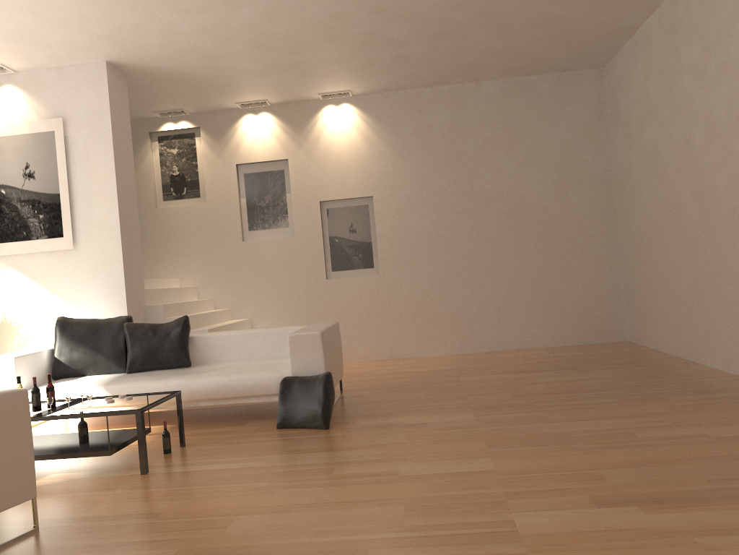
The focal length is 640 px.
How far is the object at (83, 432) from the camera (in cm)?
455.7
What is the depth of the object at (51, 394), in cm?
461.4
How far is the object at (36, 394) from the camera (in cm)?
452.6
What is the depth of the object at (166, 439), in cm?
472.3
